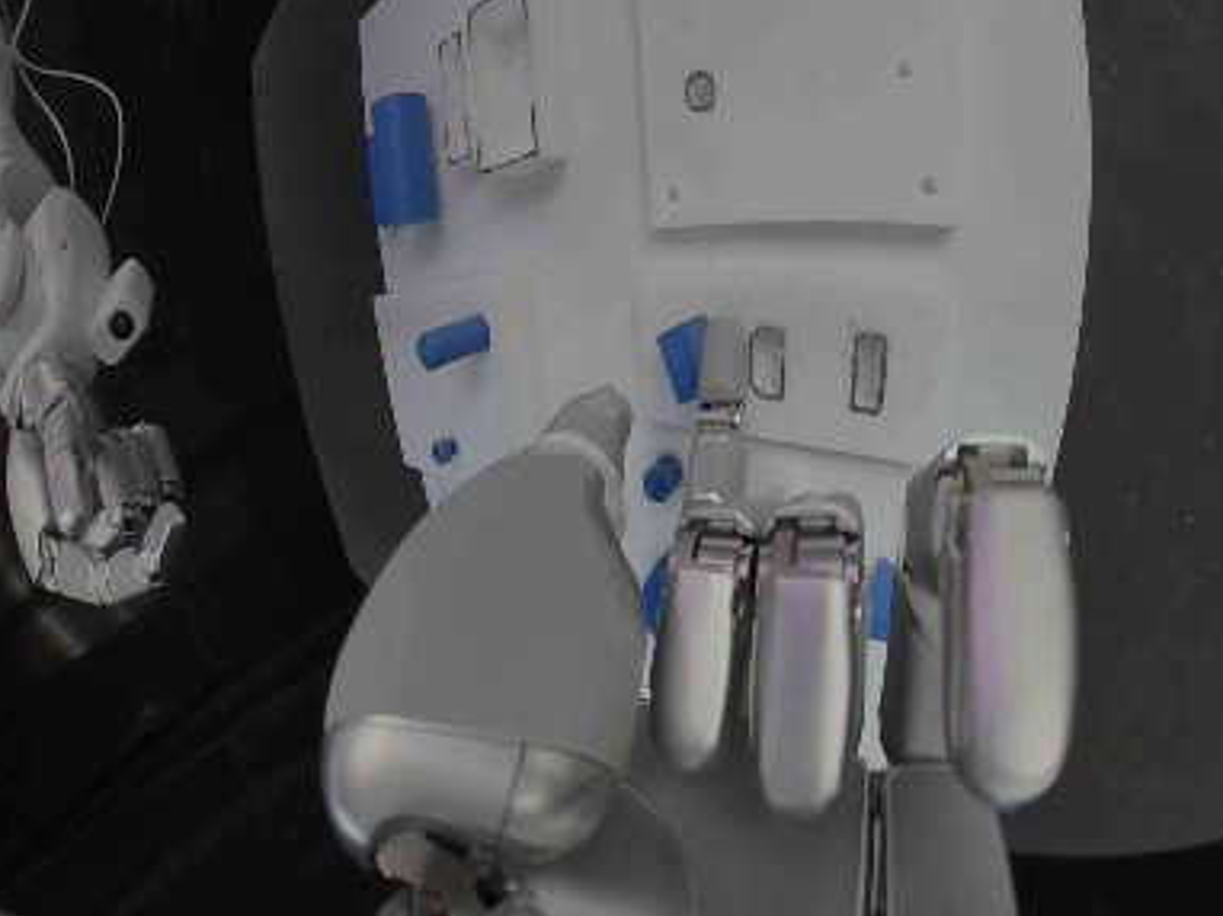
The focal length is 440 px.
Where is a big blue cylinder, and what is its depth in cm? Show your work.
Location: (404, 184)
Edge pixels: (395, 94), (406, 222)
Apparent size = sqrt((406 - 395)^2 + (222 - 94)^2) = 128 px
Real size ≈ 5.9 cm
Distance = focal length * real size / apparent size = 440 * 5.9 / 128 = 20.3 cm
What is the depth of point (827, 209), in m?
0.126
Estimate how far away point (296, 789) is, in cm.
64.0
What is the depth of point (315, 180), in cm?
30.7
